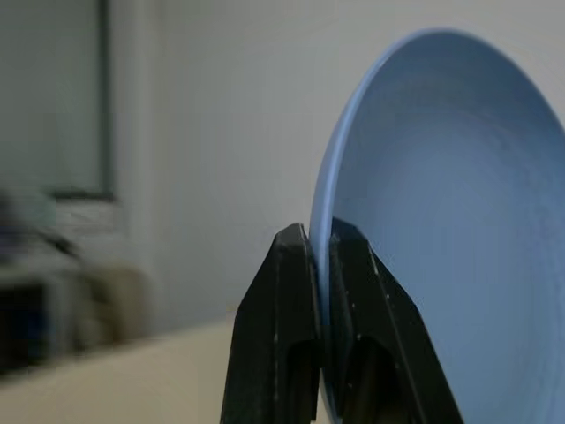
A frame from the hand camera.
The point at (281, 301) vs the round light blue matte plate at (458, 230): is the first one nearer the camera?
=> Yes
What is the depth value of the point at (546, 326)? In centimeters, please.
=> 16.7 cm
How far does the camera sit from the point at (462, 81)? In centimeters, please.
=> 14.3 cm
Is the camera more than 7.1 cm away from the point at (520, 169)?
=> Yes
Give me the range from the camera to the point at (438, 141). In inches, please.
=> 5.7 in
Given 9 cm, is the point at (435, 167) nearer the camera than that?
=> No
